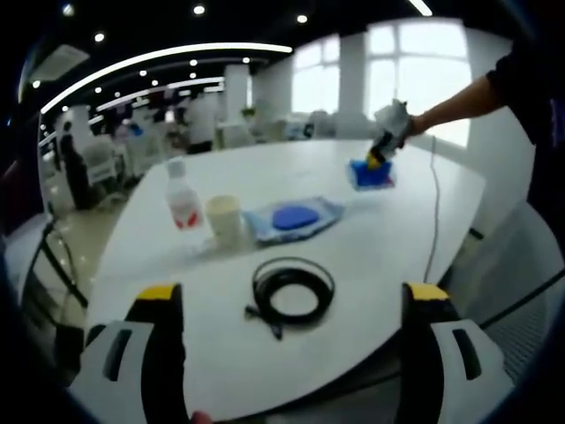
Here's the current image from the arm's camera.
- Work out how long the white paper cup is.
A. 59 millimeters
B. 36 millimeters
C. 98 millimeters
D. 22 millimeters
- C
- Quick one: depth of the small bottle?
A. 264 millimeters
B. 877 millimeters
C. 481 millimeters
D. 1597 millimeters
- A
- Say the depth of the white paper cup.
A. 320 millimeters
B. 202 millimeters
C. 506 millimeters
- A
